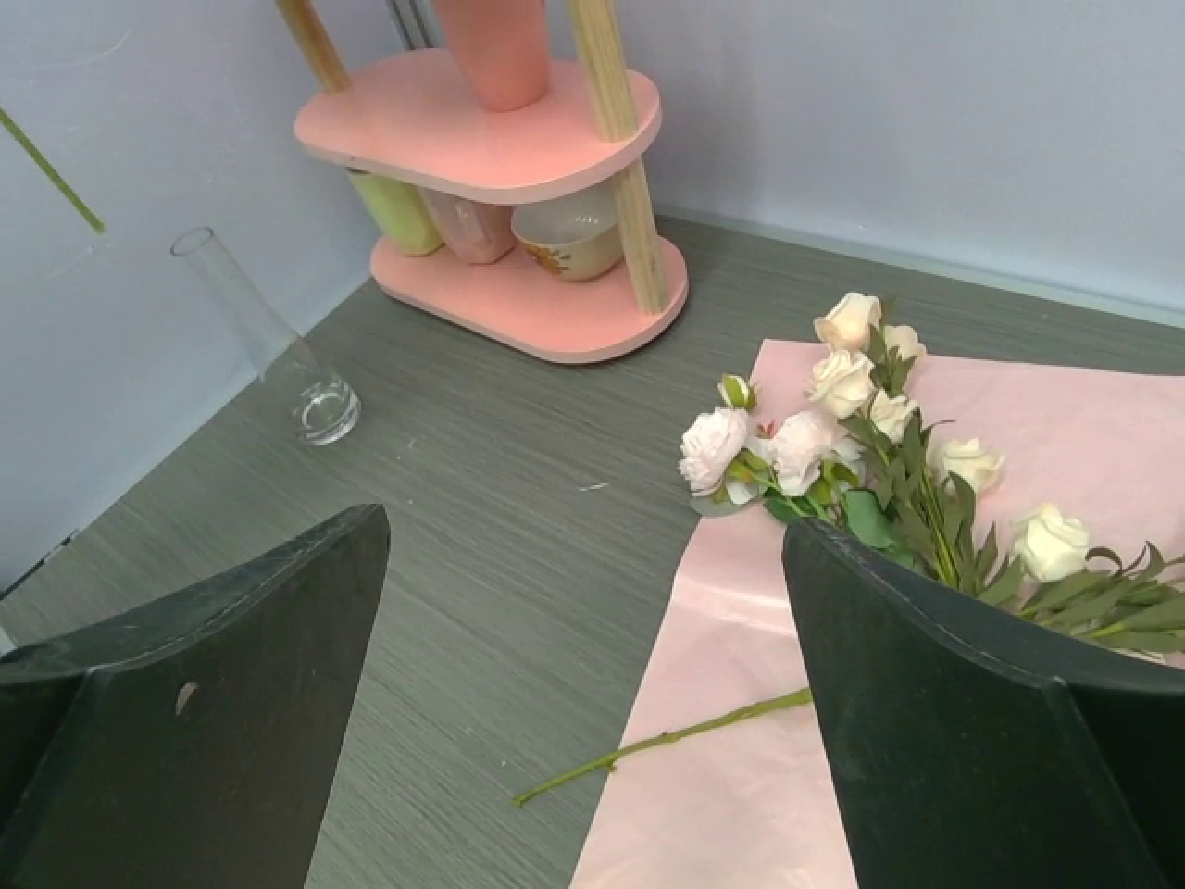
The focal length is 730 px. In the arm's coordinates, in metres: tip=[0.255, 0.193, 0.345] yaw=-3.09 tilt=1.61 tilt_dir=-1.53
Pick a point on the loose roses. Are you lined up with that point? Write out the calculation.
Loose roses: at (871, 426)
Going straight down, the gripper lands at: (737, 875)
Offset right in the image ≈ 0.122 m
Offset up in the image ≈ 0.230 m
Image right, in the arm's axes = (cos(yaw), sin(yaw)) = (cos(-3.09), sin(-3.09)) = (-0.999, -0.052)
Image up, in the arm's axes = (-sin(yaw), cos(yaw)) = (0.052, -0.999)
Move = offset right × image right + offset up × image up = 0.122 × (-0.999, -0.052) + 0.230 × (0.052, -0.999) = (-0.110, -0.236) m
Goal = tip + move = (0.255, 0.193) + (-0.110, -0.236) = (0.145, -0.043) m
Distance to move = √((-0.110)² + (-0.236)²) = 0.260 m
Lined up (within 0.02 m)? 0.260 ≥ 0.02, so no
